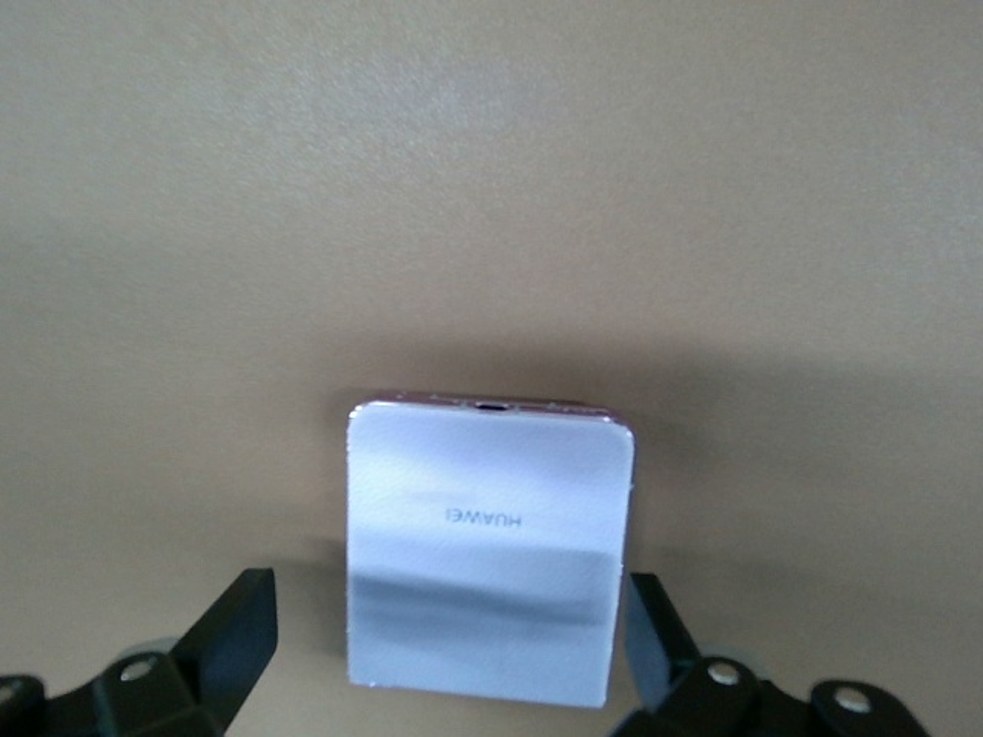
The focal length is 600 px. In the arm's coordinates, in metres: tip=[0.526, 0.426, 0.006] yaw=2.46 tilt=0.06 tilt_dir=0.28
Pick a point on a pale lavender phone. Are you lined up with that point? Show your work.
Pale lavender phone: pixel (489, 553)
Where the gripper would land: (455, 587)
Offset right in the image ≈ 0.009 m
Offset up in the image ≈ 0.015 m
Image right, in the arm's axes = (cos(yaw), sin(yaw)) = (cos(2.46), sin(2.46)) = (-0.777, 0.630)
Image up, in the arm's axes = (-sin(yaw), cos(yaw)) = (-0.630, -0.777)
Move = offset right × image right + offset up × image up = 0.009 × (-0.777, 0.630) + 0.015 × (-0.630, -0.777) = (-0.016, -0.006) m
Target = tip + move = (0.526, 0.426) + (-0.016, -0.006) = (0.510, 0.420) m
Length of the move = √((-0.016)² + (-0.006)²) = 0.017 m
Lined up (within 0.02 m)? 0.017 < 0.02, so yes
